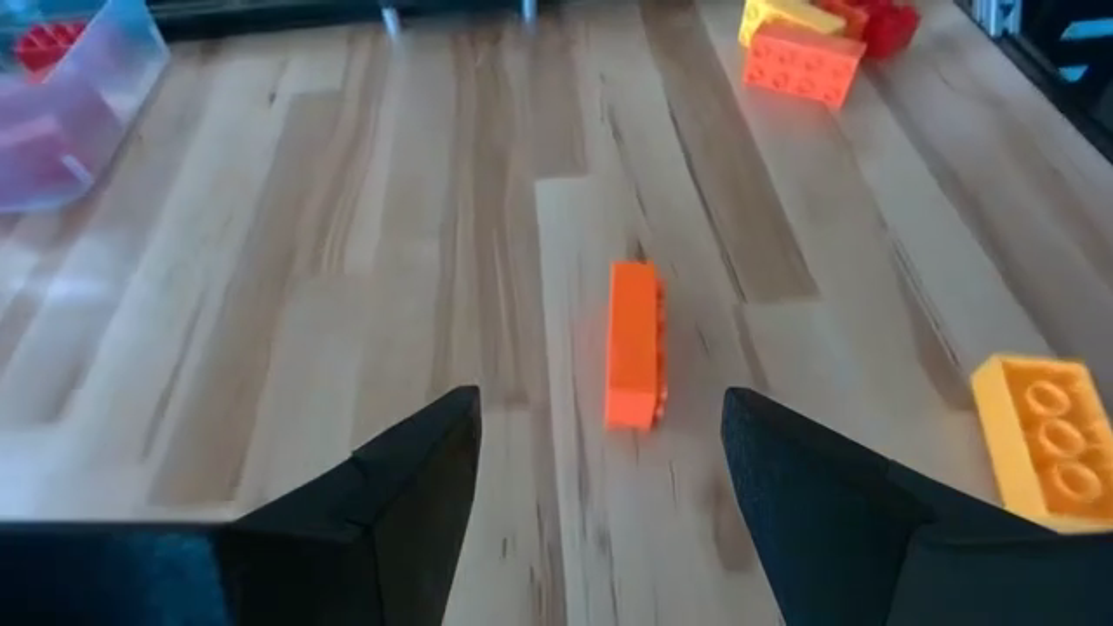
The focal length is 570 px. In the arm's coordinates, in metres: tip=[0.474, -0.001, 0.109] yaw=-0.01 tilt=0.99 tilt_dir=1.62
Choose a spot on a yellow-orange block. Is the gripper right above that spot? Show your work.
Yellow-orange block: at (1046, 425)
Spot straight below the gripper: (617, 568)
Offset right in the picture ≈ 0.159 m
Offset up in the picture ≈ 0.041 m
Picture right, in the arm's axes = (cos(yaw), sin(yaw)) = (cos(-0.01), sin(-0.01)) = (1.000, -0.010)
Picture up, in the arm's axes = (-sin(yaw), cos(yaw)) = (0.010, 1.000)
Move = offset right * picture right + offset up * picture up = 0.159 * (1.000, -0.010) + 0.041 * (0.010, 1.000) = (0.159, 0.039) m
Target = tip + move = (0.474, -0.001) + (0.159, 0.039) = (0.633, 0.038) m
Length of the move = sqrt(0.159^2 + 0.039^2) = 0.164 m
Lined up (within 0.02 m)? 0.164 >= 0.02, so no
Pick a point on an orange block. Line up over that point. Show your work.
Orange block: at (635, 332)
Spot straight below the gripper: (617, 568)
Offset right in the picture ≈ 0.012 m
Offset up in the picture ≈ 0.081 m
Picture right, in the arm's axes = (cos(yaw), sin(yaw)) = (cos(-0.01), sin(-0.01)) = (1.000, -0.010)
Picture up, in the arm's axes = (-sin(yaw), cos(yaw)) = (0.010, 1.000)
Move = offset right * picture right + offset up * picture up = 0.012 * (1.000, -0.010) + 0.081 * (0.010, 1.000) = (0.013, 0.081) m
Target = tip + move = (0.474, -0.001) + (0.013, 0.081) = (0.487, 0.080) m
Length of the move = sqrt(0.013^2 + 0.081^2) = 0.082 m
Lined up before moving (within 0.02 m)? 0.082 >= 0.02, so no
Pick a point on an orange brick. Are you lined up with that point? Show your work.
Orange brick: at (853, 32)
Spot straight below the gripper: (617, 568)
Offset right in the picture ≈ 0.168 m
Offset up in the picture ≈ 0.309 m
Picture right, in the arm's axes = (cos(yaw), sin(yaw)) = (cos(-0.01), sin(-0.01)) = (1.000, -0.010)
Picture up, in the arm's axes = (-sin(yaw), cos(yaw)) = (0.010, 1.000)
Move = offset right * picture right + offset up * picture up = 0.168 * (1.000, -0.010) + 0.309 * (0.010, 1.000) = (0.171, 0.307) m
Target = tip + move = (0.474, -0.001) + (0.171, 0.307) = (0.645, 0.306) m
Length of the move = sqrt(0.171^2 + 0.307^2) = 0.351 m
Lined up (within 0.02 m)? 0.351 >= 0.02, so no
